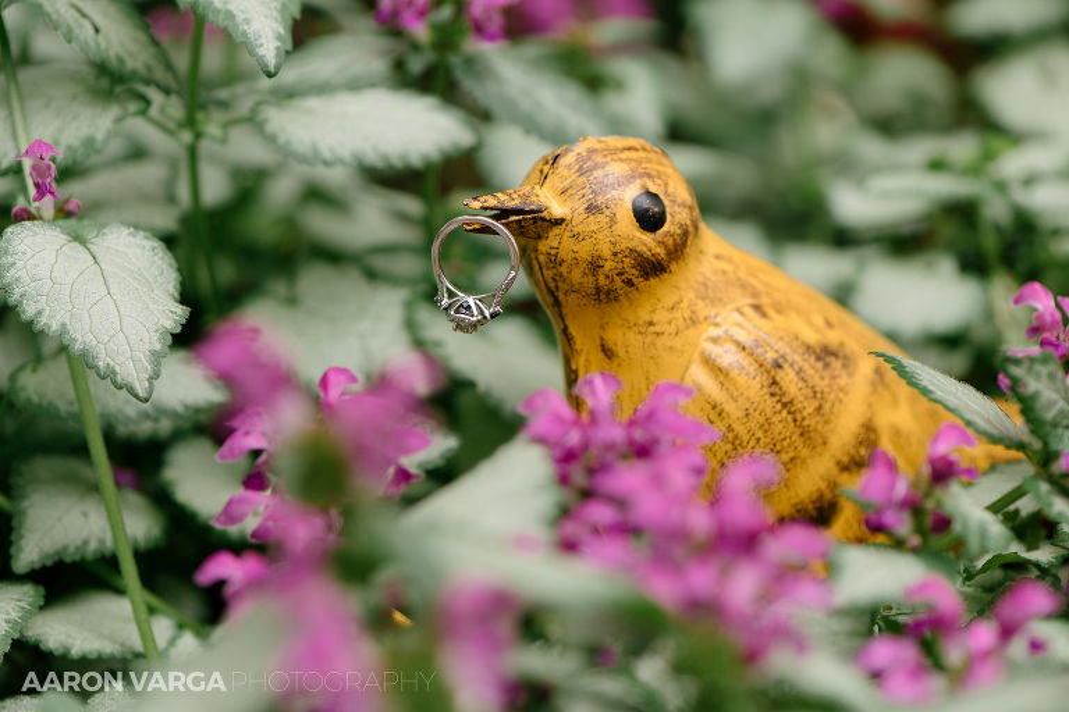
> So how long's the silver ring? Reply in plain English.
Around 27 millimetres long.
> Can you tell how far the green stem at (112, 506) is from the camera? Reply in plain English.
It's about 262 millimetres away.
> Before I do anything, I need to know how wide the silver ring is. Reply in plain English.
That'd be about 18 millimetres.
